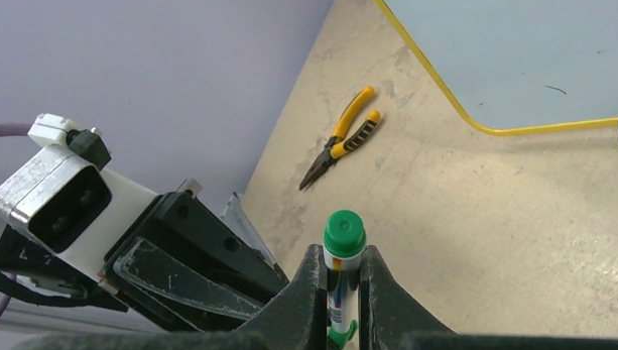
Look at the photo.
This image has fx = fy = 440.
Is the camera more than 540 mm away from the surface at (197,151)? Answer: Yes
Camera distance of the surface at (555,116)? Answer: 264 mm
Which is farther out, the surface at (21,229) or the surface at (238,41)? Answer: The surface at (238,41)
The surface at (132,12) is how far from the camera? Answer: 672 mm
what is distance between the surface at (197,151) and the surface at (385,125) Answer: 387 mm
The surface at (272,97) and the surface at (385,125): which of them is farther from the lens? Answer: The surface at (272,97)
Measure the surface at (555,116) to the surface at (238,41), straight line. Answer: 564 mm
